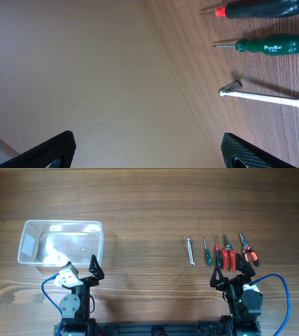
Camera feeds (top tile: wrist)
Q1. Tell me the gap between the fingertips and the wrench at <261, 95>. [millimeters]
A1. 189 mm.

Q2. Tell me the gap between the fingertips and the red-and-black screwdriver at <261, 9>. [millimeters]
A2. 145 mm.

Q3. Tell me the gap between the fingertips and the green screwdriver at <266, 47>. [millimeters]
A3. 145 mm.

